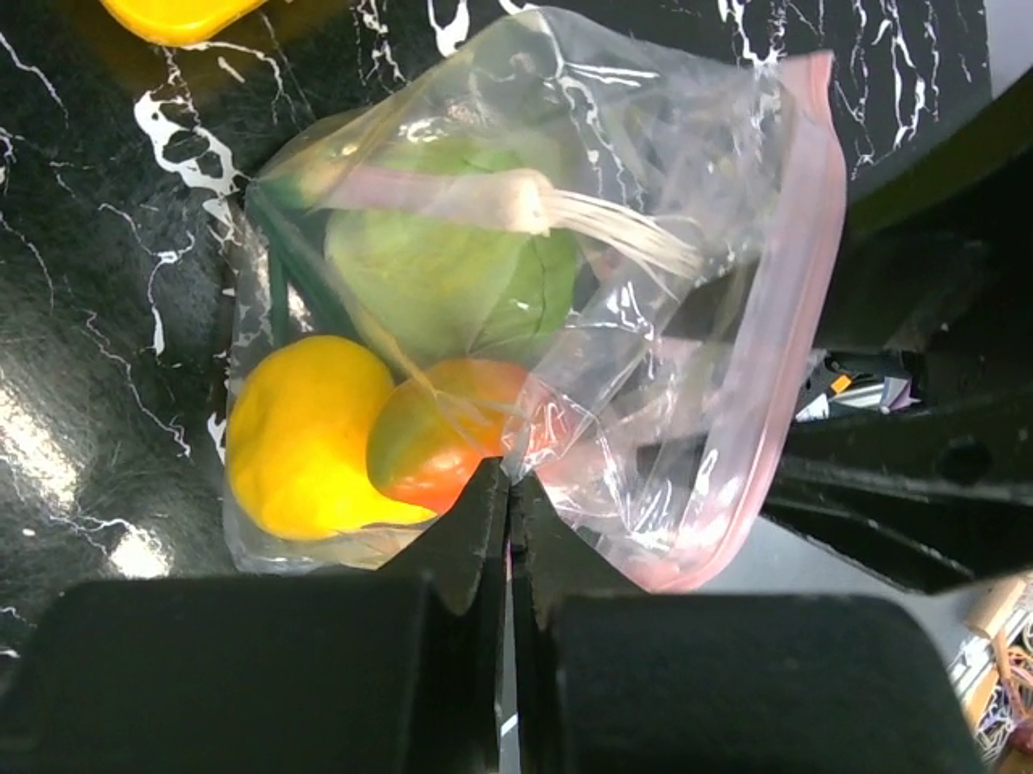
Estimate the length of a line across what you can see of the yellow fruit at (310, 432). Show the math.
Actual size ≈ 6.9 cm
Opposite edges: (285, 349), (341, 531)
Size in pixels = √((341 - 285)² + (531 - 349)²) = 190 px
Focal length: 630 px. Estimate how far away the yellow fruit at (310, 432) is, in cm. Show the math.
Depth = focal length · actual size / size in pixels = 630 · 6.9 / 190 = 22.9 cm
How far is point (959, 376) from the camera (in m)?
0.163
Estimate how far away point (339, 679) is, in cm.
3.1
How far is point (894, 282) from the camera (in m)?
0.157
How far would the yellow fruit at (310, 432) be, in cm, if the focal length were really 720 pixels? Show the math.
Depth = focal length · actual size / size in pixels = 720 · 6.9 / 190 = 26.1 cm
